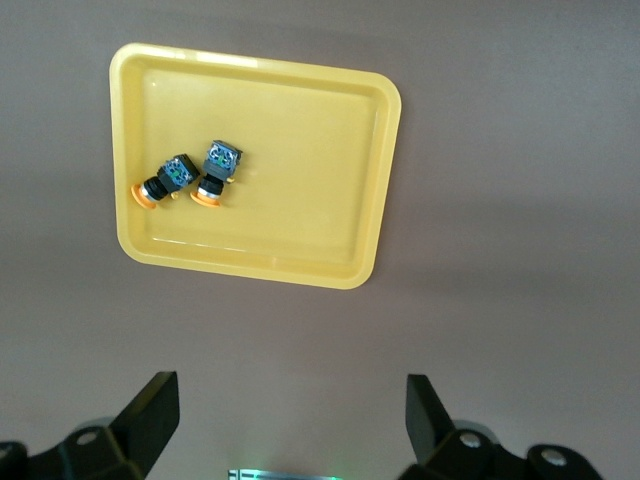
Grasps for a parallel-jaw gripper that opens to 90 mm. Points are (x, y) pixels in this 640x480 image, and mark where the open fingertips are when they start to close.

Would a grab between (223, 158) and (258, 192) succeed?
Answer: No

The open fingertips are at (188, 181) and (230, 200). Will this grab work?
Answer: No

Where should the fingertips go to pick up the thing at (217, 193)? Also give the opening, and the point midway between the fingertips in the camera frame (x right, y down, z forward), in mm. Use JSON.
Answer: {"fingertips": [[195, 146], [239, 200]], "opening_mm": 85, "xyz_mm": [-132, -86, 487]}

